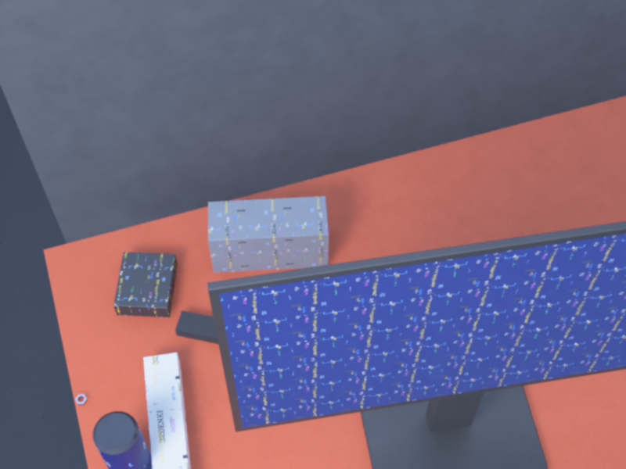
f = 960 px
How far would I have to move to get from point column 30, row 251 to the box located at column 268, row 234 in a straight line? about 1.19 m
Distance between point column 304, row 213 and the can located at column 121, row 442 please about 0.41 m
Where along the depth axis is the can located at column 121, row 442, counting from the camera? about 1.10 m
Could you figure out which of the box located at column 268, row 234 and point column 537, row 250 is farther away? the box located at column 268, row 234
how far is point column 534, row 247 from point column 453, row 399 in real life about 0.36 m
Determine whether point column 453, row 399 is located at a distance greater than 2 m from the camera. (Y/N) N
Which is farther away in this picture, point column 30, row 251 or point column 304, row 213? point column 30, row 251
